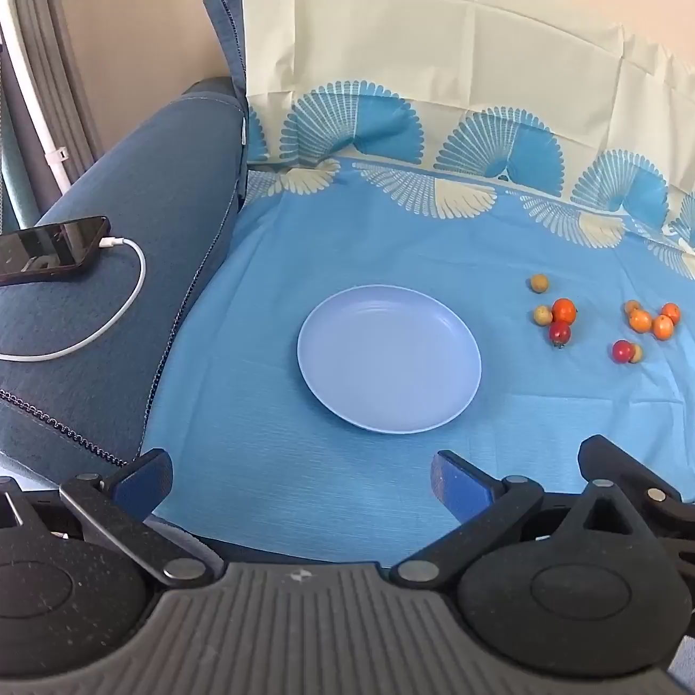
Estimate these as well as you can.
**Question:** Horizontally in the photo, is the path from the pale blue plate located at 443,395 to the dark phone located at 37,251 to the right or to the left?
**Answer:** left

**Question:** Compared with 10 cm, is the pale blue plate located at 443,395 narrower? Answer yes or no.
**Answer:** No

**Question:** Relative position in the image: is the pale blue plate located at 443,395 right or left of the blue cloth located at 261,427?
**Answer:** right

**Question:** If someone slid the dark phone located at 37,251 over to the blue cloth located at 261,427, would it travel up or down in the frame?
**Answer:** down

